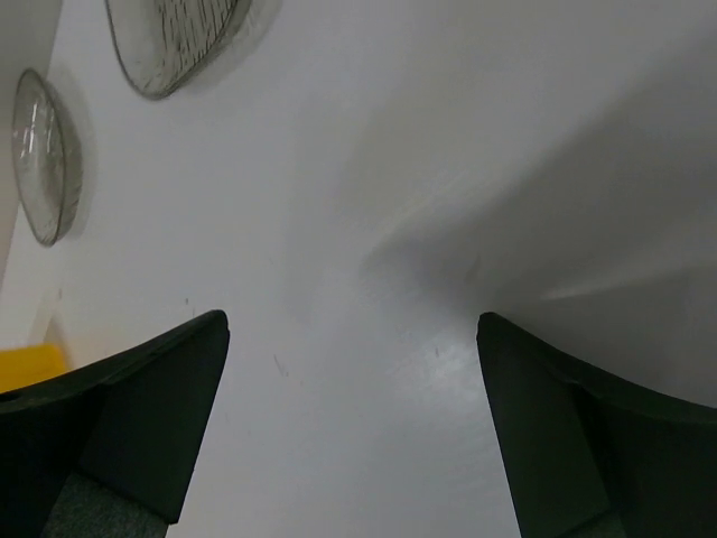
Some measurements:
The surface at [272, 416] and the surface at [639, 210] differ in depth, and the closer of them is the surface at [639, 210].
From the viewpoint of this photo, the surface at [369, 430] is 19 centimetres away.
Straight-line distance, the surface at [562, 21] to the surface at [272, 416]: 22 centimetres.
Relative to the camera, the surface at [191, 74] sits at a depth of 23 centimetres.
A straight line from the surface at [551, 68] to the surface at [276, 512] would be 25 centimetres long.
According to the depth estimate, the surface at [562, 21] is 12 centimetres from the camera.
